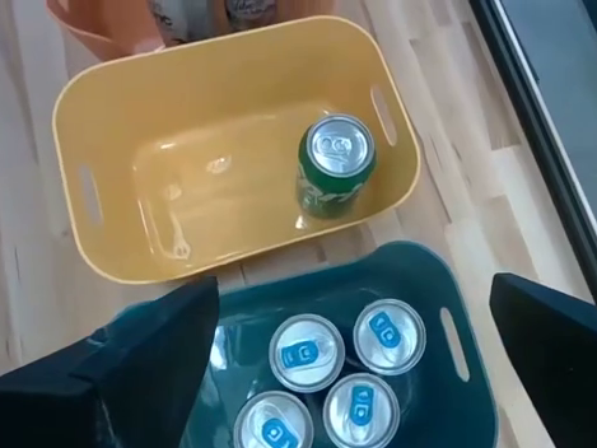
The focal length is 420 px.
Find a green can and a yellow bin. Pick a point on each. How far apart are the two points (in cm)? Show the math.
Green can: at (337, 154), depth ≈ 32.9 cm
Yellow bin: at (182, 120), depth ≈ 42.7 cm
Offset in the image plane ≈ 16.6 cm
Depth offset = 42.7 − 32.9 = 9.8 cm
Distance = √(offset in the image plane² + depth offset²) = √(16.6² + 9.8²) = 19.3 cm
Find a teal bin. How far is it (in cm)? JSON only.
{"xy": [448, 424], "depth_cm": 34.7}
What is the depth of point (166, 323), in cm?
7.8
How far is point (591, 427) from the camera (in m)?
0.074
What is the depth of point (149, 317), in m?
0.080
